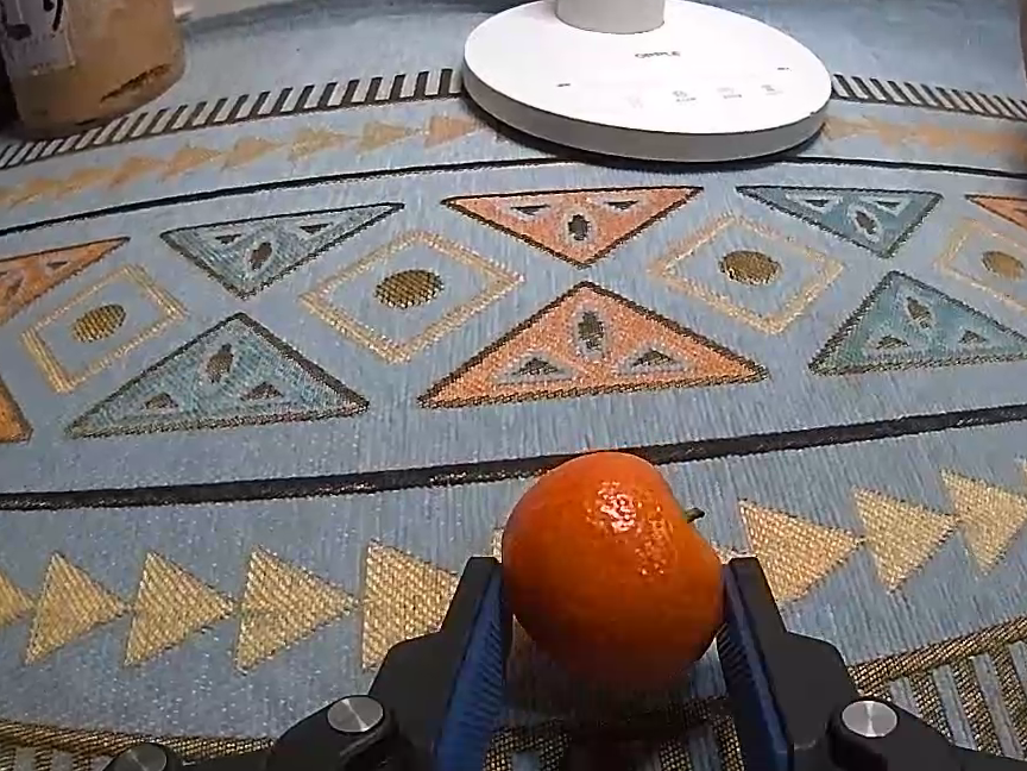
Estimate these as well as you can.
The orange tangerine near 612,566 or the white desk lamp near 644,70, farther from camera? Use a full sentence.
Given the orange tangerine near 612,566 and the white desk lamp near 644,70, the farther one from the lens is the white desk lamp.
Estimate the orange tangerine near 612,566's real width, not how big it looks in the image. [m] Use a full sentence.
Edge to edge, the orange tangerine near 612,566 spans 0.031 m.
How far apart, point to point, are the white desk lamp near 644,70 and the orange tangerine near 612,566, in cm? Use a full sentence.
Measured in 3D, the distance from the white desk lamp near 644,70 to the orange tangerine near 612,566 is 22.6 cm.
